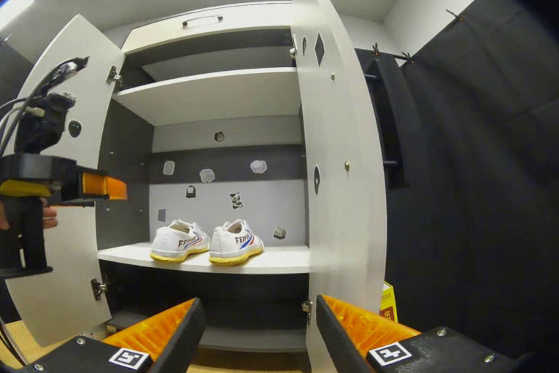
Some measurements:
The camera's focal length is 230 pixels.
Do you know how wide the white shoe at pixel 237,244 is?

8.4 cm.

